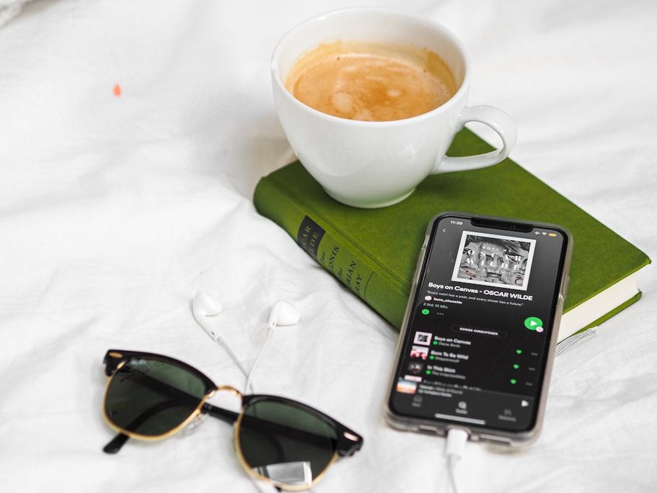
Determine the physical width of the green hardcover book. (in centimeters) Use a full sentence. The real-world width of the green hardcover book is close to 11.3 centimeters.
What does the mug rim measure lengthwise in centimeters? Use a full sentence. The actual length of the mug rim is close to 10.8 centimeters.
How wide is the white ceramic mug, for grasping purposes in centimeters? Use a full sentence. The white ceramic mug is roughly 10.7 centimeters across.
